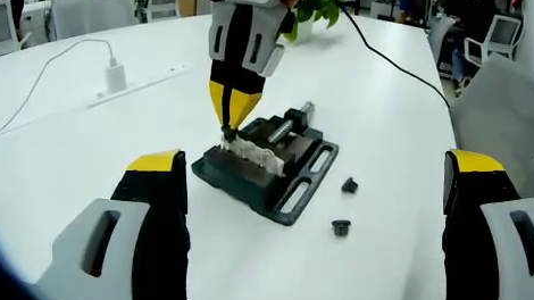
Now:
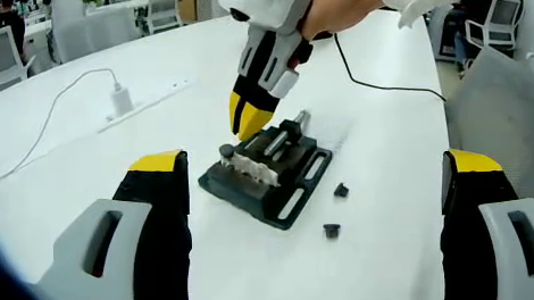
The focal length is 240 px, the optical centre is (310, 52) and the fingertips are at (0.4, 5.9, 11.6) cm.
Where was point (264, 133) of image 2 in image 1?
[266, 122]
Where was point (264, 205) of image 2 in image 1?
[265, 196]
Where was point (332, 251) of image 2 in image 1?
[340, 248]
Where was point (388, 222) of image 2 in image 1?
[398, 219]
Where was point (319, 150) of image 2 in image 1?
[325, 143]
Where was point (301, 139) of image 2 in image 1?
[307, 130]
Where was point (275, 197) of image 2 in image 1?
[278, 188]
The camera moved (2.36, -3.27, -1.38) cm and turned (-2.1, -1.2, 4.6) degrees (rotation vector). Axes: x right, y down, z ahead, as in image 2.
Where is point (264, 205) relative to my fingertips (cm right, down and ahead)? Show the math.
Match in image 1: (265, 196)
Lens distortion: too large to triangulate
Depth by eye ≈ 21.6 cm
Right of the camera ≈ -4.9 cm
Down from the camera ≈ 16.3 cm
Offset = (right, down, depth) - fingertips = (-4.9, 16.3, 21.6) - (0.4, 5.9, 11.6) = (-5.3, 10.4, 10.0) cm
Would the fingertips close on that exact spot? no
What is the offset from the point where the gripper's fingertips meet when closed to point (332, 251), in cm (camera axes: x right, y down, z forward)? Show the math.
Match in image 1: (340, 248)
Lens distortion: too large to triangulate
Depth by eye ≈ 18.7 cm
Right of the camera ≈ 2.4 cm
Down from the camera ≈ 20.8 cm
Offset = (right, down, depth) - fingertips = (2.4, 20.8, 18.7) - (0.4, 5.9, 11.6) = (2.0, 14.9, 7.1) cm
Would the fingertips close on that exact spot? no
